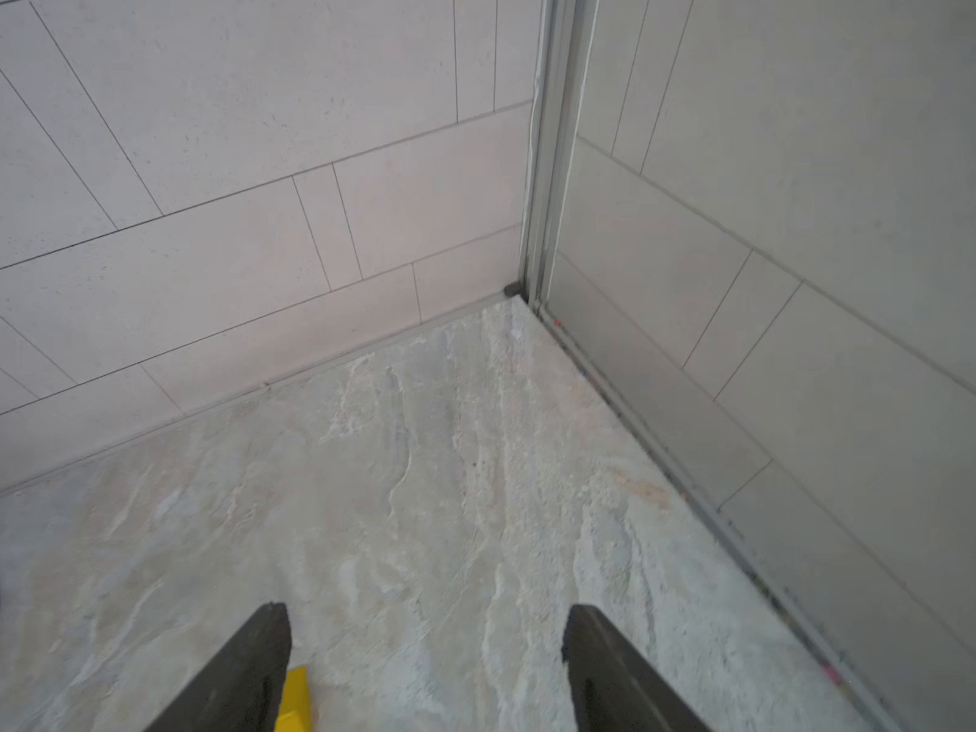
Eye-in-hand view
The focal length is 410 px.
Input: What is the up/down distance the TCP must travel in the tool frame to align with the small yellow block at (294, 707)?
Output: 212 mm down.
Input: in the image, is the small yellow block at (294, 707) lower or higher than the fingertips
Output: Lower.
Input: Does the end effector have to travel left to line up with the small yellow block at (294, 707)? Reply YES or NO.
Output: YES
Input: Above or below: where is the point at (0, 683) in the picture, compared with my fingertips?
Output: Below.
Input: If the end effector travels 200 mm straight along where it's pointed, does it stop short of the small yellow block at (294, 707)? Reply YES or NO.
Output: NO
